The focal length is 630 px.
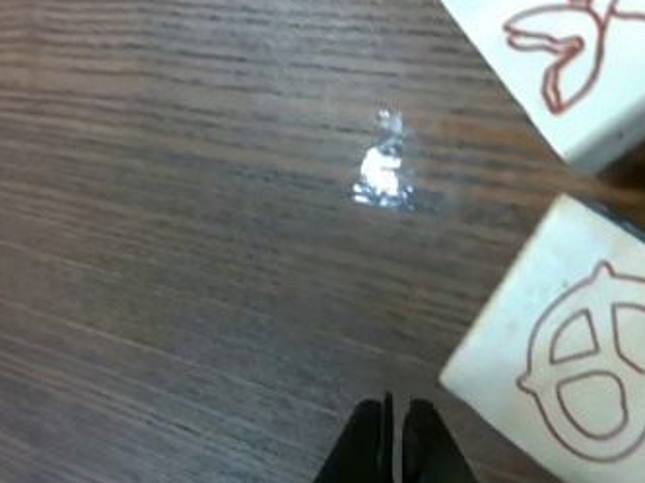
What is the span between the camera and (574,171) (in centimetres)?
10.1

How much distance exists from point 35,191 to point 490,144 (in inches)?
4.60

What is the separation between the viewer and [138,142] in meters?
0.149

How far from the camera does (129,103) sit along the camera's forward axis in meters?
0.150

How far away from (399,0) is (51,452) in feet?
0.448

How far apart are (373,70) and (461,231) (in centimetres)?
3.5

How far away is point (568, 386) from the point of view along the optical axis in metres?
0.075

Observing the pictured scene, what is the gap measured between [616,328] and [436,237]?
46mm

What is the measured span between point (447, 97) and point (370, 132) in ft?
0.055

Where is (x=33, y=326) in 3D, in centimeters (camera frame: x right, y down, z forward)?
(-7.2, 2.1, 16.9)

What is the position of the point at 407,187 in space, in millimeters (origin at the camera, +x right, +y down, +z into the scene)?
(16, -10, 117)

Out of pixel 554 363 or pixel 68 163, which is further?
pixel 68 163

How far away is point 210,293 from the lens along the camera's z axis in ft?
0.461

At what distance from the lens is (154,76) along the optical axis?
14.6 cm

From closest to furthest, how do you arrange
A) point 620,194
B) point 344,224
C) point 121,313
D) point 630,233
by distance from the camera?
point 630,233 → point 620,194 → point 344,224 → point 121,313

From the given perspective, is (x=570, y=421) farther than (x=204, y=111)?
No

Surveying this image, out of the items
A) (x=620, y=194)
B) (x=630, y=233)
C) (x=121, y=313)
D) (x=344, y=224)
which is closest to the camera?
(x=630, y=233)

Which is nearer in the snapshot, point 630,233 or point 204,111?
point 630,233

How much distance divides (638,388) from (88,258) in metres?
0.128

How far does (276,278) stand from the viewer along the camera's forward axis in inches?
5.19

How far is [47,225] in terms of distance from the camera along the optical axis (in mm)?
165

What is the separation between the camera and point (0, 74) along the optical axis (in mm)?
172

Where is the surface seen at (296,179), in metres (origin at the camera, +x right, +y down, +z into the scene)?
(-0.005, -0.013, 0.129)
